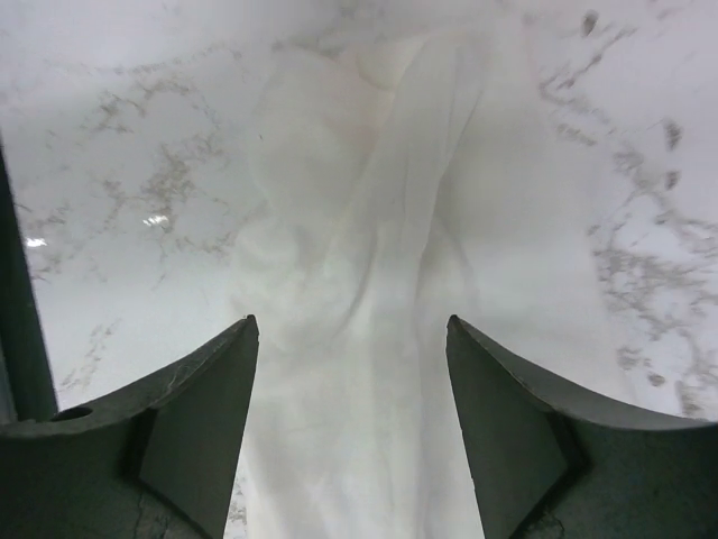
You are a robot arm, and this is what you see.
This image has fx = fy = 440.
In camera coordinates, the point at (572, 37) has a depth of 19.6 cm.
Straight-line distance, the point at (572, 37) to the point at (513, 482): 19.4 cm.
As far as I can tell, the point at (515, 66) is 19.7 cm from the camera.
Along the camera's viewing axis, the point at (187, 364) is 10.4 cm out.
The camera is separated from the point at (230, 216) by 20.6 cm.
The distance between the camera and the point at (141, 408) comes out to 7.8 cm.
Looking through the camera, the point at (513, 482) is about 8.9 cm away.
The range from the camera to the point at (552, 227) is 20.0 cm.
